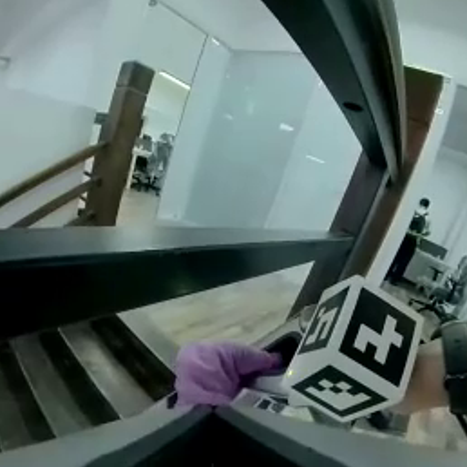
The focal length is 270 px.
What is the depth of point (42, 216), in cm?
134.2
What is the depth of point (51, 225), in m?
1.416
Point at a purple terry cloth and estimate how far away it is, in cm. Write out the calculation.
Location: (212, 371)
Edges: (176, 373), (263, 373)
Size in pixels = 263 − 176 = 87 px
Physical size ≈ 10.1 cm
Depth = focal length × physical size ÷ size in pixels = 270 × 10.1 ÷ 87 = 31.3 cm
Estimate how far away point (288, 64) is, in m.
2.417
